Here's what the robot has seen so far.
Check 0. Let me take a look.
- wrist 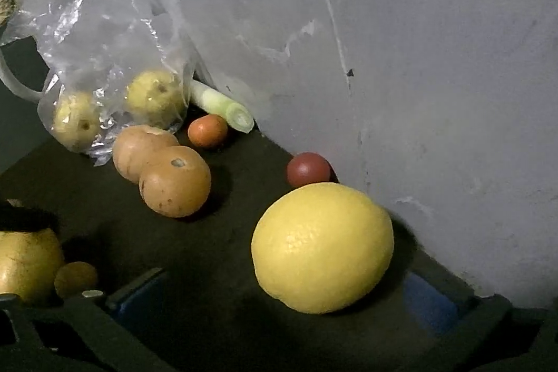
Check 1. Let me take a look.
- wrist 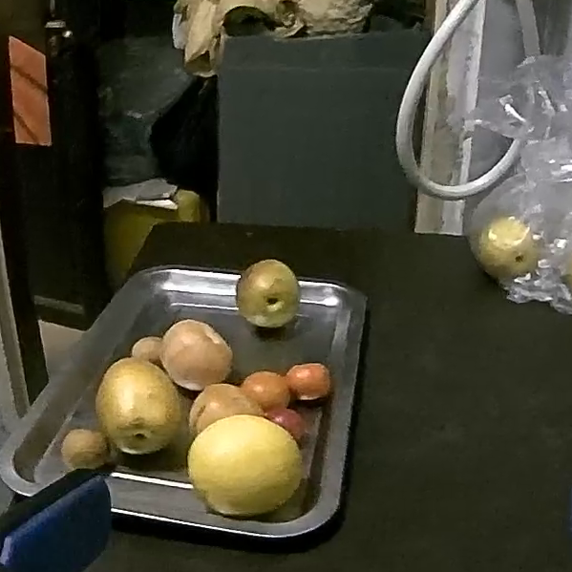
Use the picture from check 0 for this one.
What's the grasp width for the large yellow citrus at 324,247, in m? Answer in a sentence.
The large yellow citrus at 324,247 is roughly 0.059m across.
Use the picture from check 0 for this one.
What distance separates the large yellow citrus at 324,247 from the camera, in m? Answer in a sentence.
Relative to the camera, the large yellow citrus at 324,247 sits at a depth of 0.154m.
